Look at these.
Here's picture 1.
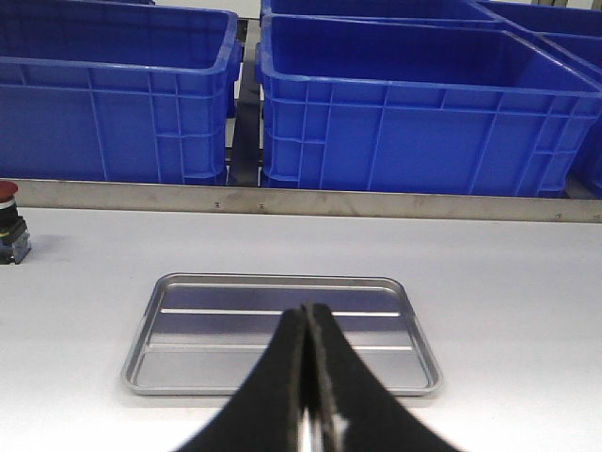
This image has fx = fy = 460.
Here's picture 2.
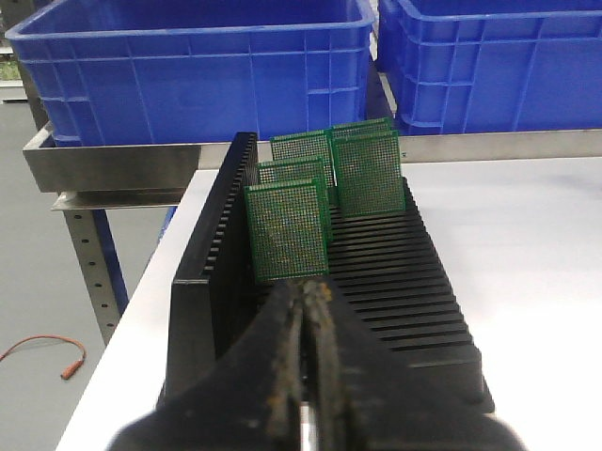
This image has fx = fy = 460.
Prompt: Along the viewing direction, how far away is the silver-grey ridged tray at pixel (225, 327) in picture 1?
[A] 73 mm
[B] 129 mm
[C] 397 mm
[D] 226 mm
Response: C

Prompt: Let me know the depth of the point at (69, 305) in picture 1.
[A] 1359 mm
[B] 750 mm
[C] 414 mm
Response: C

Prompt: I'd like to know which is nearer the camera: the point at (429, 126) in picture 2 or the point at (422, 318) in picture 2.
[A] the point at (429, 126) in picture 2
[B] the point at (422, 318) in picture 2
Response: B

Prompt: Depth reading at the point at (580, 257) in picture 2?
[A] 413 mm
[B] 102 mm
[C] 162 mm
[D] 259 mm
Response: A

